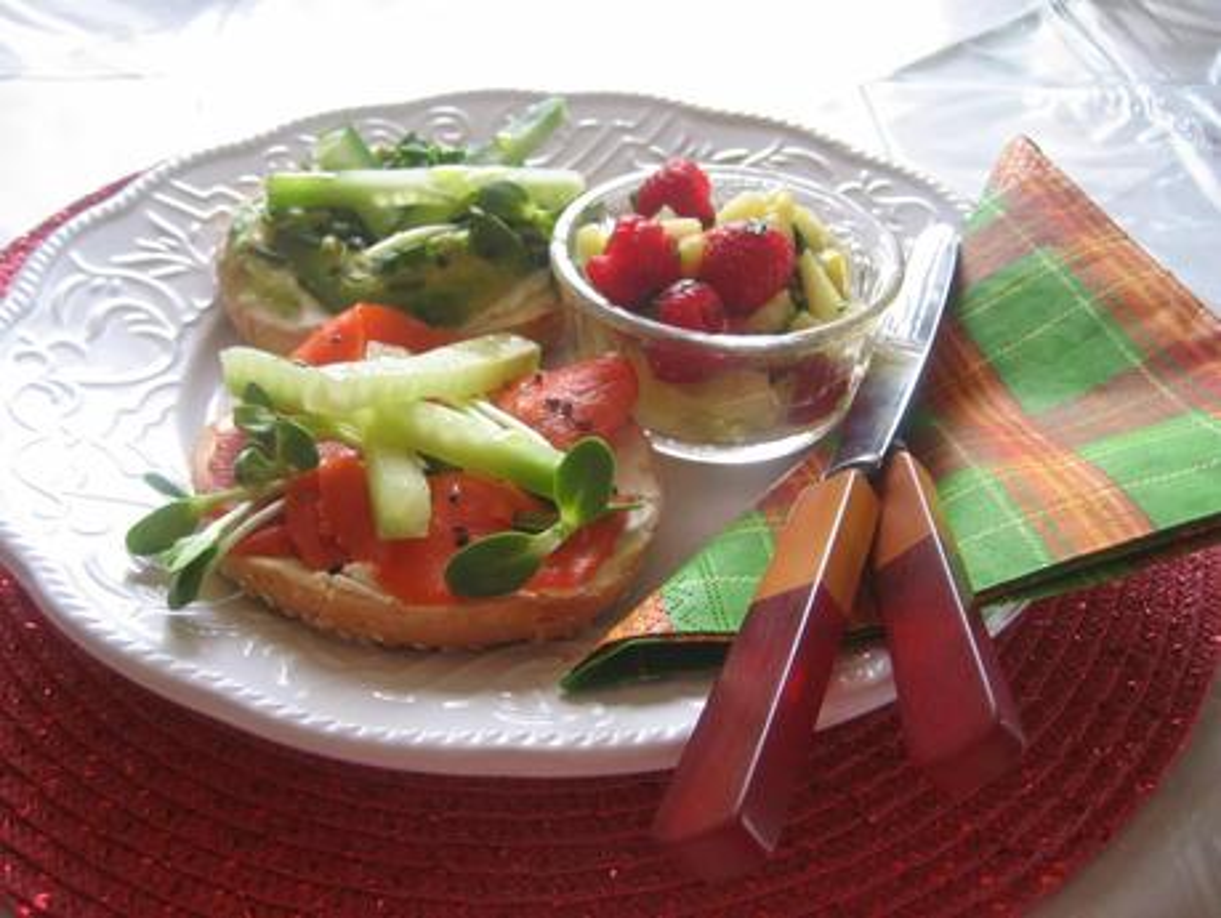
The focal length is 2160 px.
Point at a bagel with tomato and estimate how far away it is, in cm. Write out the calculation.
Location: (432, 459)
Edge pixels: (134, 528), (655, 496)
Span in pixels = √((655 - 134)² + (528 - 496)²) = 522 px
True span ≈ 13.3 cm
Depth = focal length × true span / span in pixels = 2160 × 13.3 / 522 = 55.0 cm
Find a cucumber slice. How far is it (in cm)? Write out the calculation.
Location: (384, 376)
Edge pixels: (227, 387), (536, 365)
Span in pixels = √((536 - 227)² + (387 - 365)²) = 310 px
True span ≈ 8.2 cm
Depth = focal length × true span / span in pixels = 2160 × 8.2 / 310 = 57.1 cm
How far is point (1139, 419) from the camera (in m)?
0.558
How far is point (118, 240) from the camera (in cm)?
67.4
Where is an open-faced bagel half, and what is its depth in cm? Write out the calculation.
Location: (458, 618)
Edge pixels: (246, 592), (639, 565)
Span in pixels = √((639 - 246)² + (592 - 565)²) = 394 px
True span ≈ 9.8 cm
Depth = focal length × true span / span in pixels = 2160 × 9.8 / 394 = 53.7 cm
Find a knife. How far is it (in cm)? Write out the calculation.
Location: (810, 608)
Edge pixels: (708, 879), (953, 235)
Span in pixels = √((953 - 708)² + (879 - 235)²) = 689 px
True span ≈ 15.1 cm
Depth = focal length × true span / span in pixels = 2160 × 15.1 / 689 = 47.3 cm
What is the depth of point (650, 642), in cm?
51.1
